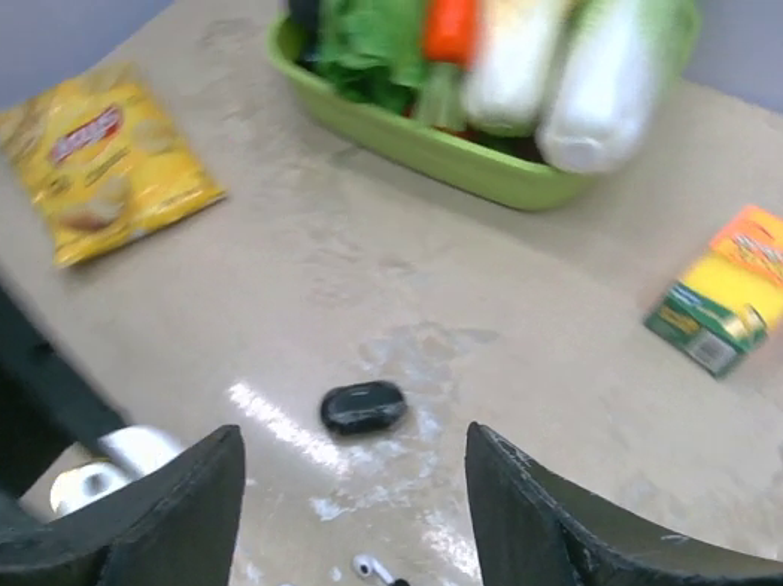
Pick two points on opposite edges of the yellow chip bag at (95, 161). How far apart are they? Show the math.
True size ~ 16.0 cm
Opposite edges: (30, 196), (172, 122)
Size in the image = sqrt((172 - 30)**2 + (196 - 122)**2) = 160 px
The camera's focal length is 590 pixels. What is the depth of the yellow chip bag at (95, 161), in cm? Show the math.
Depth = focal length * true size / size in the image = 590 * 16.0 / 160 = 59.0 cm
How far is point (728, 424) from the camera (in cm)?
43.7
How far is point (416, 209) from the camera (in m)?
0.550
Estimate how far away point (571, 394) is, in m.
0.459
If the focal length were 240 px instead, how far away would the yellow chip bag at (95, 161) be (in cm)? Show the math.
Depth = focal length * true size / size in the image = 240 * 16.0 / 160 = 24.0 cm
